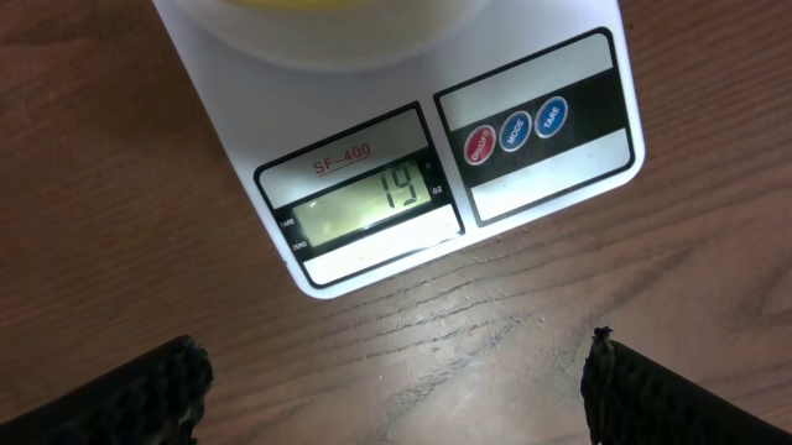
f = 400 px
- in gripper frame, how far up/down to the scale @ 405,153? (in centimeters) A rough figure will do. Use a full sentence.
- For the arm to point straight at the scale @ 405,153, its up/down shift in the end effector's frame is 3 centimeters up.
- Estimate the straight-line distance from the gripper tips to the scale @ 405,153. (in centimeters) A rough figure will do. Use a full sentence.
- Right now, the scale @ 405,153 is 8 centimeters from the gripper tips.
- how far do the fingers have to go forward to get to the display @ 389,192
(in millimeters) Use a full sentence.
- Measured along the approach axis, the fingertips are short of the display @ 389,192 by 75 millimeters.
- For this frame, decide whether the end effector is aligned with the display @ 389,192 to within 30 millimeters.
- yep
